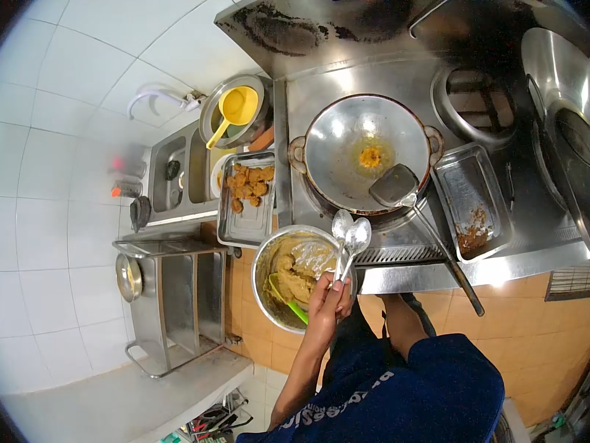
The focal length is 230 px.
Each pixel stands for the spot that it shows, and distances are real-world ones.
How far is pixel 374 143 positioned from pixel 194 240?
4.748 ft

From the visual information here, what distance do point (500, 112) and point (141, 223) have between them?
2.01 m

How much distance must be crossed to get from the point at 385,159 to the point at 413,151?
89 mm

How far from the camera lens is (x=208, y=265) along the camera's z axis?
1549 mm

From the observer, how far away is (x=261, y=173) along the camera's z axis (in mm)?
796

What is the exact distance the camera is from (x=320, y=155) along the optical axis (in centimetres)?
62.1

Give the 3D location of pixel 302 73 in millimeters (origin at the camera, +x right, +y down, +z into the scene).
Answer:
(23, -535, 689)

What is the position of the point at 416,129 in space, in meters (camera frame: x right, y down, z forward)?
(0.312, -0.239, 0.491)

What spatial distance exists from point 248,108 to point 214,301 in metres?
1.30

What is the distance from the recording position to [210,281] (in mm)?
1522

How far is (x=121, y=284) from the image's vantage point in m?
1.08

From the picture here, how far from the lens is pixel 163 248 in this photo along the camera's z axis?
1.37m

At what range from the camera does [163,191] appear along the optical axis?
3.926 feet

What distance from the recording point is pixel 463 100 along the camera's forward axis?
690 millimetres

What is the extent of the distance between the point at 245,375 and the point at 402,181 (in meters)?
1.86

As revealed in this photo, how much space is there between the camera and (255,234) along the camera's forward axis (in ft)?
2.77

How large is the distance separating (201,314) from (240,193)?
1201mm

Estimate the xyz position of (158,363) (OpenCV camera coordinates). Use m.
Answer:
(-1.003, 1.021, 1.179)
